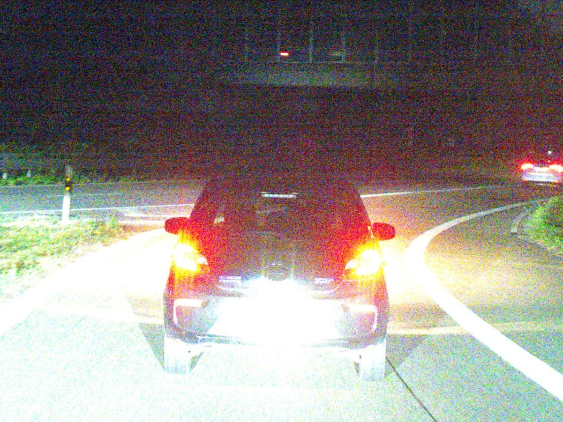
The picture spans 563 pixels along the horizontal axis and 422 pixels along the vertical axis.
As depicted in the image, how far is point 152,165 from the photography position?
55970mm

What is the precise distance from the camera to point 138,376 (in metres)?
11.5

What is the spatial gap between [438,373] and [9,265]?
8580 millimetres

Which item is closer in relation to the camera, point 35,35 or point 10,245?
point 10,245

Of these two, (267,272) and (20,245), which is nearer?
(267,272)

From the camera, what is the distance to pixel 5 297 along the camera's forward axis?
16623 millimetres

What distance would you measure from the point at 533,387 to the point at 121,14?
68966 millimetres

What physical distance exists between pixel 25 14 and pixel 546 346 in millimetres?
62867

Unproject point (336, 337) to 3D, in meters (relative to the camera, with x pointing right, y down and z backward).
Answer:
(0.36, 0.81, -10.38)

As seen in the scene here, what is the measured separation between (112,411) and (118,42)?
69657mm

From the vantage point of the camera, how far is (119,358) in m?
12.5

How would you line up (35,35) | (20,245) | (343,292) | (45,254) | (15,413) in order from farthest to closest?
(35,35)
(20,245)
(45,254)
(343,292)
(15,413)

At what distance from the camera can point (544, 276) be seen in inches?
949

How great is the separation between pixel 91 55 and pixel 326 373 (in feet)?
229

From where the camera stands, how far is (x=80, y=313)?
15.8m

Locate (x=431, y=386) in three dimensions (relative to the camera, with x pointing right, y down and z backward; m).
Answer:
(1.08, 1.26, -11.64)

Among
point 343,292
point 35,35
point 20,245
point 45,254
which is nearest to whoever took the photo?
point 343,292

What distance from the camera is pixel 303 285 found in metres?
10.4

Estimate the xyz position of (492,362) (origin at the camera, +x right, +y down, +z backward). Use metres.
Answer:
(1.73, 1.24, -13.19)

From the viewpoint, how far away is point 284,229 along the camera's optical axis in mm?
10748

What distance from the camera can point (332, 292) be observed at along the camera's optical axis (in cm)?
1038

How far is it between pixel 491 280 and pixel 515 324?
5.78 meters

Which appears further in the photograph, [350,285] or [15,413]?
[350,285]
